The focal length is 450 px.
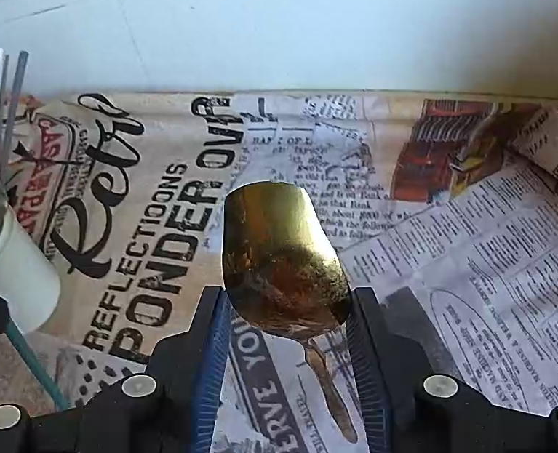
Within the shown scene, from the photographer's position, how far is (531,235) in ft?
1.08

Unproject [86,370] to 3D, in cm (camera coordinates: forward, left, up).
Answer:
(32.3, 15.2, -11.7)

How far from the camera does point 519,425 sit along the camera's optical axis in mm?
68

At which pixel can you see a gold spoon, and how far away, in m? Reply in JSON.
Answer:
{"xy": [278, 264], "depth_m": 0.109}

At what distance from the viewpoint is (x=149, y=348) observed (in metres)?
0.33

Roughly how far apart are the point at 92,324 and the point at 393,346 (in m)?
0.32

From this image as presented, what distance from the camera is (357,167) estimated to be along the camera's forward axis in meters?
0.41

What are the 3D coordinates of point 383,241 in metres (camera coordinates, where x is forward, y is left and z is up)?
(0.354, -0.083, -0.012)

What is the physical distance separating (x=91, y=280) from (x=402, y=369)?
35.2cm

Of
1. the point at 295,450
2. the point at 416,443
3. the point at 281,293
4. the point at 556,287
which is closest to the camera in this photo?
the point at 416,443

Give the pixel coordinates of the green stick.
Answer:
(24, 353)

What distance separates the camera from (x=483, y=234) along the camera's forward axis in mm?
339

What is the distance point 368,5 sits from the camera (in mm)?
342

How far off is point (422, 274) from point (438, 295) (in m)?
0.02

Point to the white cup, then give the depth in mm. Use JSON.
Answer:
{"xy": [20, 275], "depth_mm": 320}

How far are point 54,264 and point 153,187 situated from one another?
5.03 inches

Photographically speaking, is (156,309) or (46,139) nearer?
(156,309)

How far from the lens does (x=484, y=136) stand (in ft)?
1.33

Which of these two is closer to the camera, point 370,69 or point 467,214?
point 467,214

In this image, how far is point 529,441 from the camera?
6.5cm
